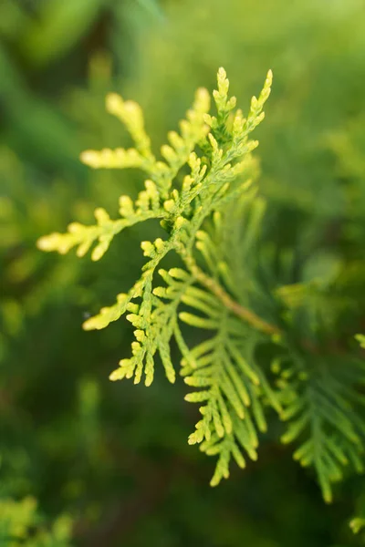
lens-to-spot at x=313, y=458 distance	8 inches
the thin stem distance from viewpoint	9 inches
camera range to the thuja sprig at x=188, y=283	8 inches
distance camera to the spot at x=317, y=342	10 inches
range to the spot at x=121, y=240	10 inches
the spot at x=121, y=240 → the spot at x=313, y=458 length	3 inches
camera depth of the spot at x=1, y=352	11 inches
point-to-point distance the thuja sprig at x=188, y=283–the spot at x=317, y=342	2 inches
